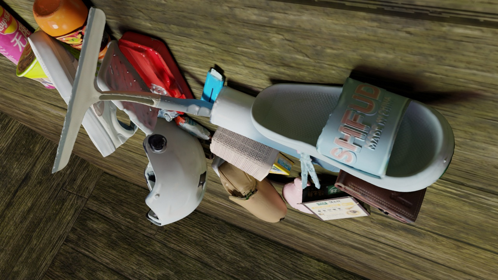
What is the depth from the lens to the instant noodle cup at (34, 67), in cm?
63.3
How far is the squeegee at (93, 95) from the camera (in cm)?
53.9
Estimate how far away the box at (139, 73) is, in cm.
59.1
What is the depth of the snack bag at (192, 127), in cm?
79.4
